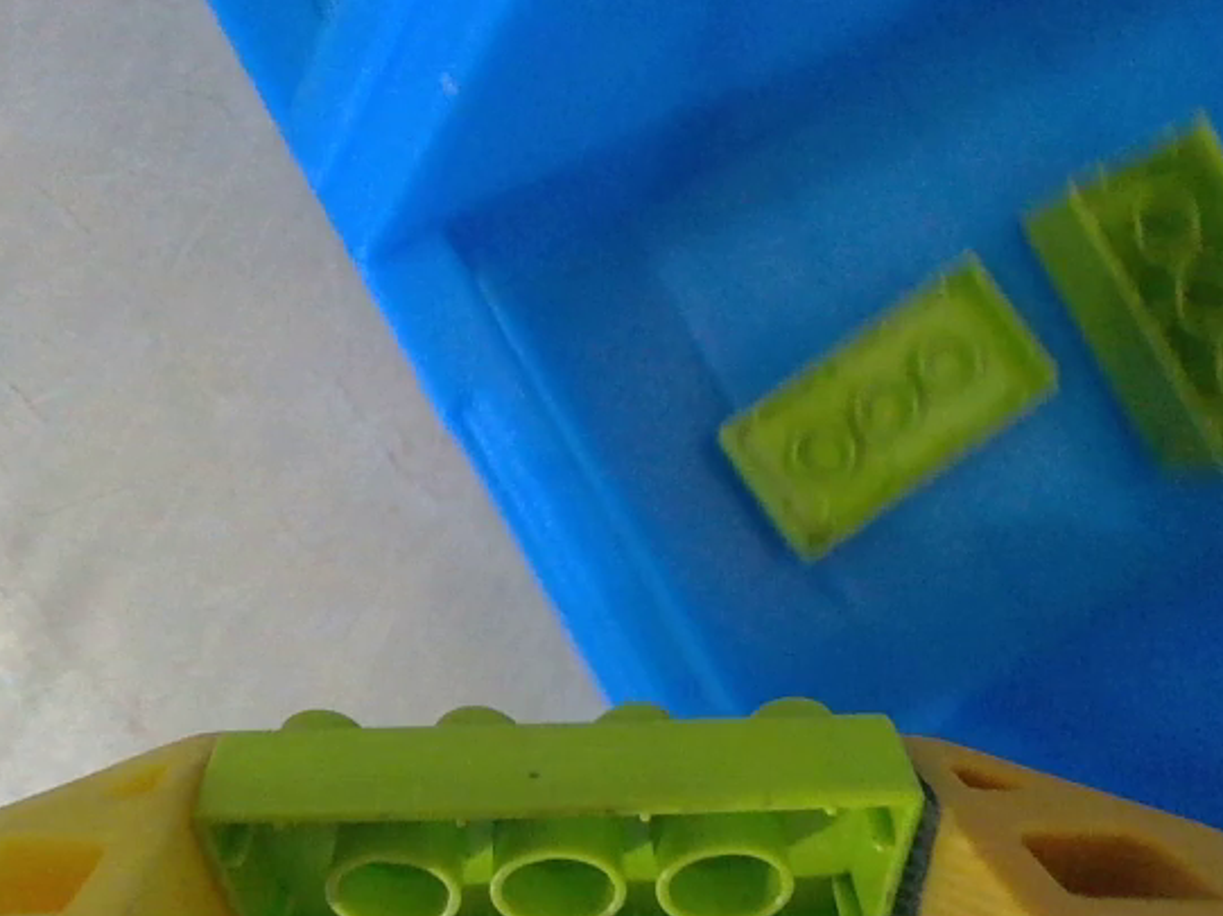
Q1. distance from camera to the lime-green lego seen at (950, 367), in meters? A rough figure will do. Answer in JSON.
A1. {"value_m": 0.18}

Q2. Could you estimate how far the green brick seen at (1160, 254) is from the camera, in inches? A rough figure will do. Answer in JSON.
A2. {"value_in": 7}

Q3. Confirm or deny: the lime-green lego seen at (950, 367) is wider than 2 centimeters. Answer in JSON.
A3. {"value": true}

